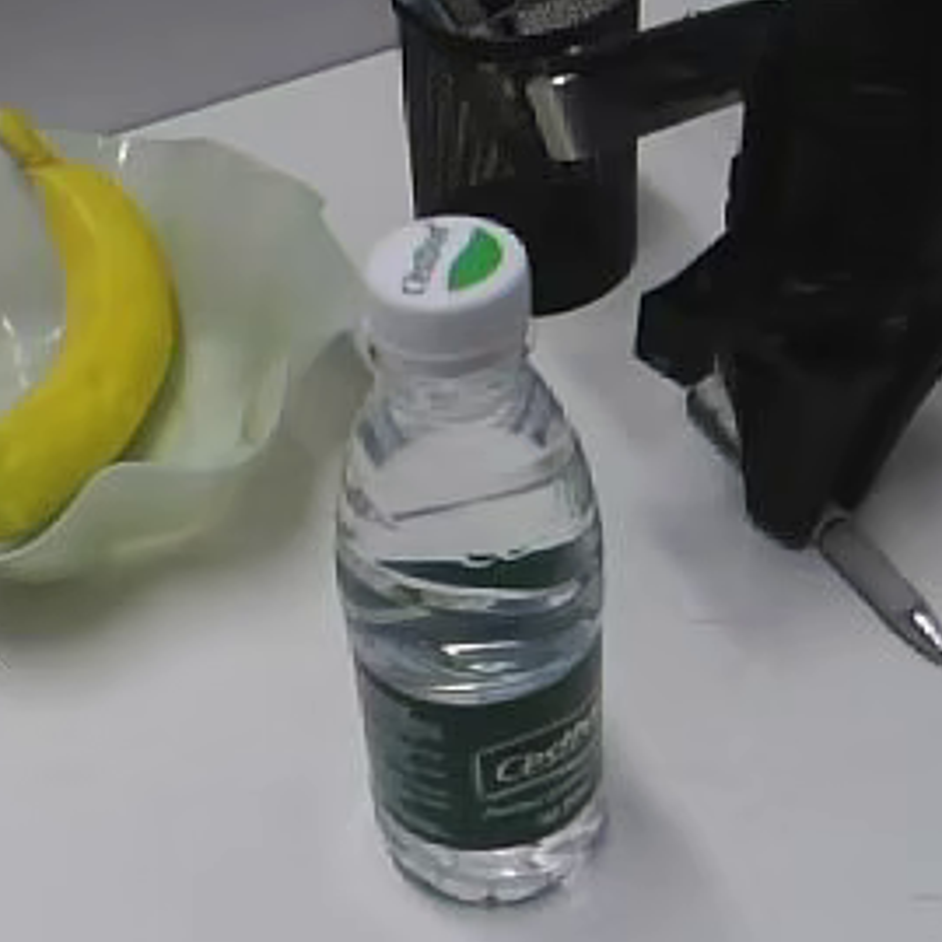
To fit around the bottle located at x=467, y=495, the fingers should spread 0.056 m.
